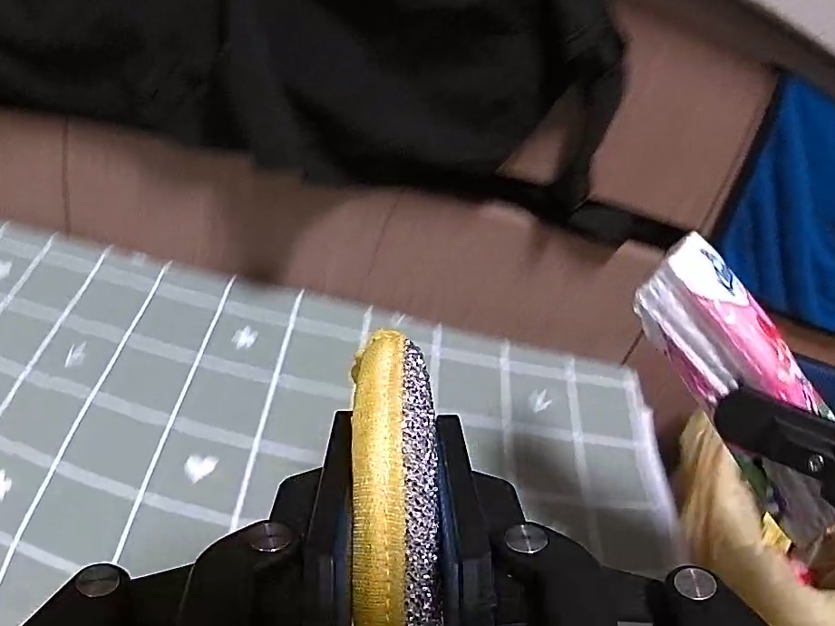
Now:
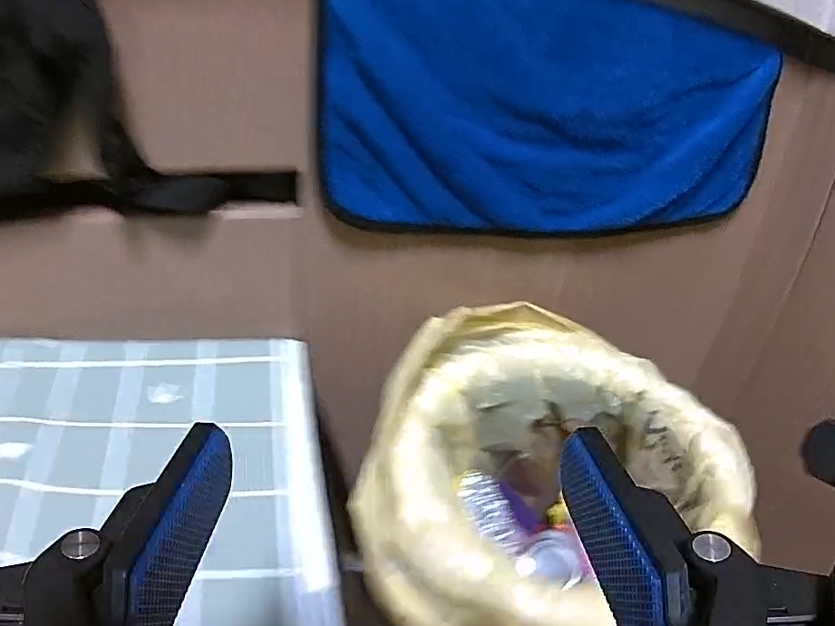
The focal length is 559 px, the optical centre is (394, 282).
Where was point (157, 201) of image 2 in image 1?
[587, 223]
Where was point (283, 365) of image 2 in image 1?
[632, 393]
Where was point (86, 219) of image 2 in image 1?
[501, 215]
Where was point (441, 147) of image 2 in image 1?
[794, 247]
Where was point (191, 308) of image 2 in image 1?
[556, 320]
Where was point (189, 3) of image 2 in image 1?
[683, 65]
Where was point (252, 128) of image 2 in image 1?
[682, 188]
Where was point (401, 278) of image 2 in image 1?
hidden
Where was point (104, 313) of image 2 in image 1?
[471, 305]
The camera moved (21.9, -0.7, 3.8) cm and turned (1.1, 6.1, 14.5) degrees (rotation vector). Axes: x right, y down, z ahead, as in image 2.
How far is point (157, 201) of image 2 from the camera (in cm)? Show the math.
Match in image 1: (587, 223)
Lens distortion: too large to triangulate
Depth ~ 31.8 cm
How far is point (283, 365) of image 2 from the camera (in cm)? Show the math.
Match in image 1: (632, 393)
Lens distortion: too large to triangulate
Depth ~ 35.5 cm
